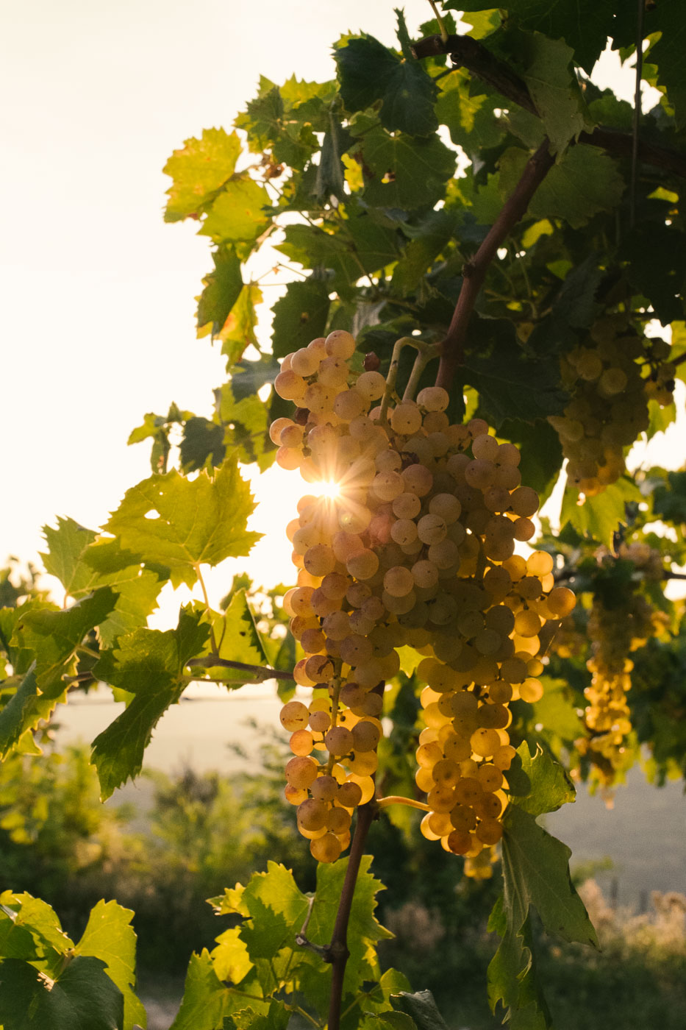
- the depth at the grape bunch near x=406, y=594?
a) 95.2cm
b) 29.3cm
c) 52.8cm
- c)
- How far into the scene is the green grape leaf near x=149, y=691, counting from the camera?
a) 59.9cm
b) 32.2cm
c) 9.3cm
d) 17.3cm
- a)
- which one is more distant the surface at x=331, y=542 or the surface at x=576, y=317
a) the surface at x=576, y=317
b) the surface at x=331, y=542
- a)
